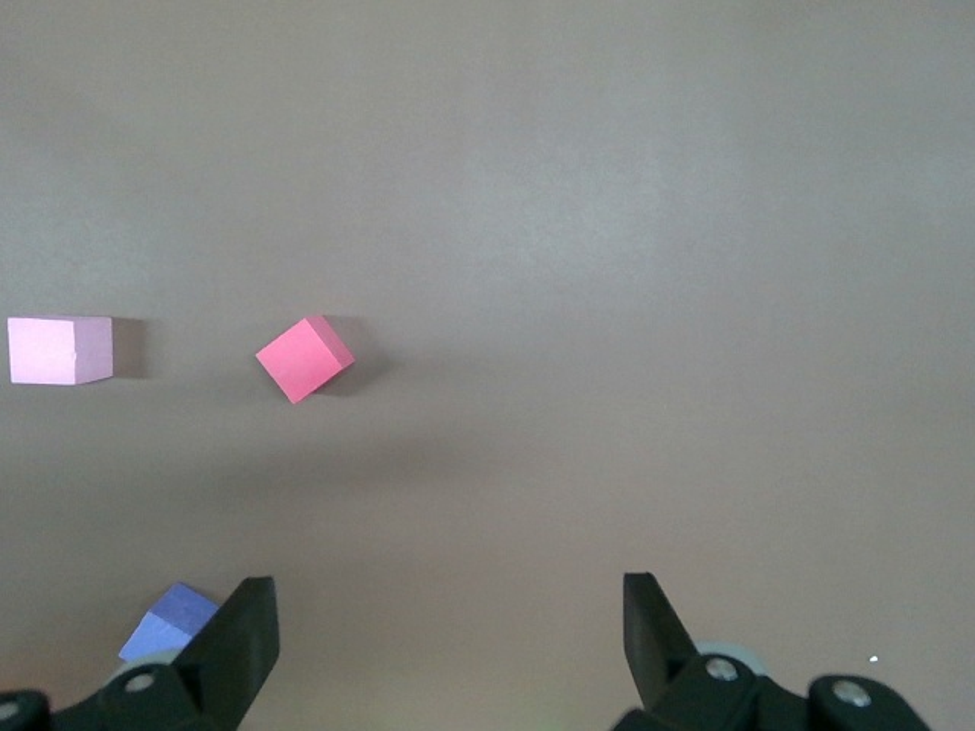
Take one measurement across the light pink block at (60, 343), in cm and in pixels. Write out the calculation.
Actual span ≈ 6.3 cm
Opposite edges: (60, 317), (60, 384)
Apparent span = 384 - 317 = 67 px
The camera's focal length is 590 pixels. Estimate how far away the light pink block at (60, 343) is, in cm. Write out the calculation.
Depth = focal length × actual span / apparent span = 590 × 6.3 / 67 = 55.5 cm
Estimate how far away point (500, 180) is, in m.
0.59
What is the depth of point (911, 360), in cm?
62.5
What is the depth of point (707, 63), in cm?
57.5
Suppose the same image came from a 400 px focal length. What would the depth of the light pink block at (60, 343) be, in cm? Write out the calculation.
Depth = focal length × actual span / apparent span = 400 × 6.3 / 67 = 37.6 cm
